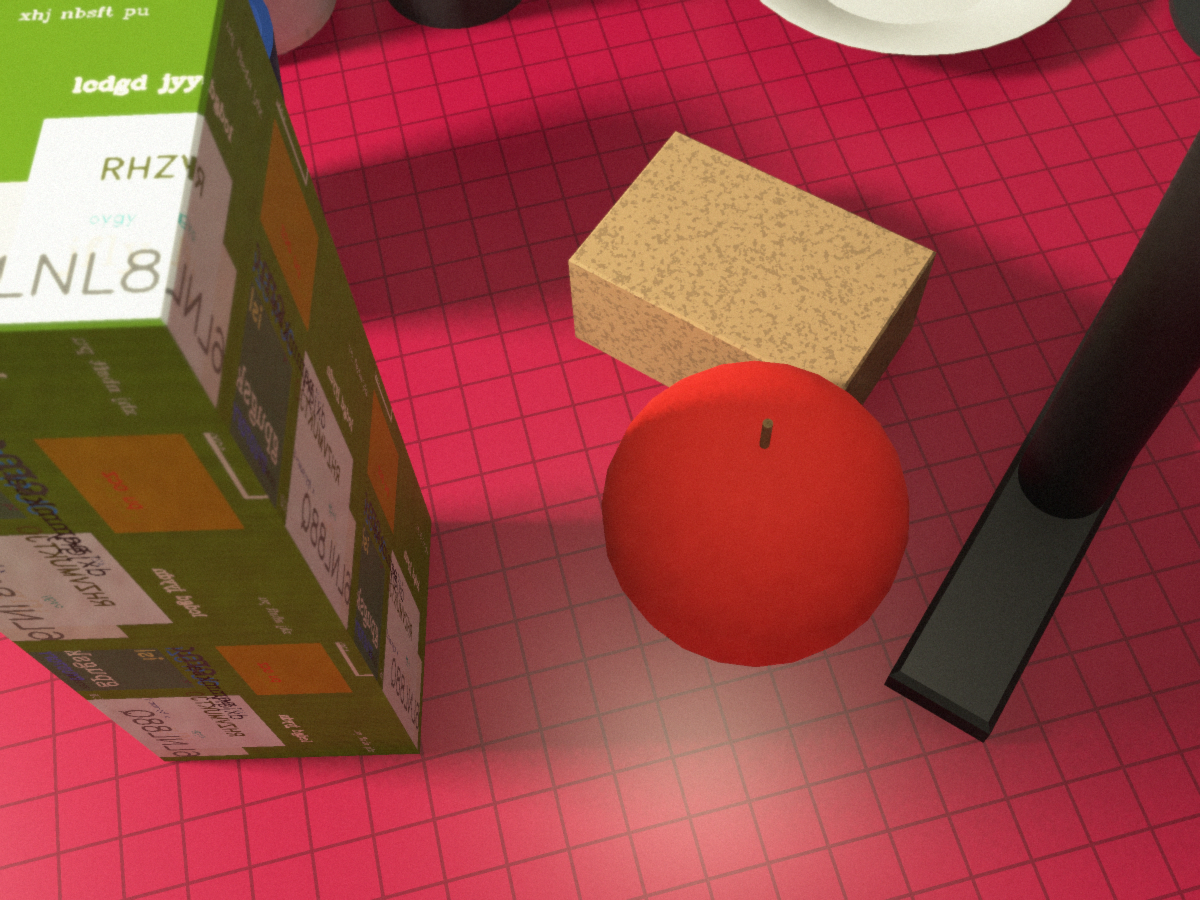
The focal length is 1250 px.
- how far away is the box near (x=742, y=276) from the spot at pixel (x=962, y=414)
Report lengths in millimeters.
= 85
- how far away is the spot at pixel (x=1177, y=237) from the spot at pixel (x=853, y=154)
Report lengths in millimeters.
= 197
- how far away is the spot at pixel (x=706, y=503) from the spot at pixel (x=127, y=105)
Report lengths in millimeters.
= 164
- how far away is the spot at pixel (x=1170, y=265) from the spot at pixel (x=254, y=689)
Report lengths in millimeters.
= 225
